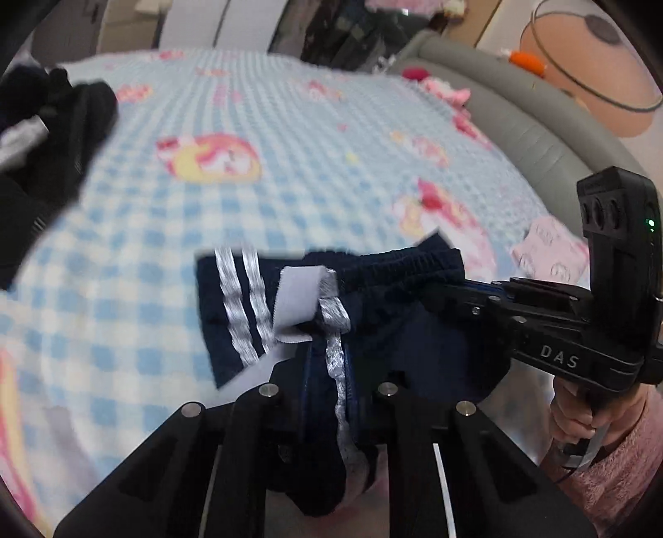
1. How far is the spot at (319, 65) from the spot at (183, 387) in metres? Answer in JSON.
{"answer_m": 2.118}
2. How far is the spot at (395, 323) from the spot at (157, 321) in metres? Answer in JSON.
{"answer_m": 0.132}
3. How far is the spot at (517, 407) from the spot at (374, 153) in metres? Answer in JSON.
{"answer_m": 0.398}
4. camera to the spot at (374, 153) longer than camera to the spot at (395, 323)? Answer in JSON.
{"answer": true}
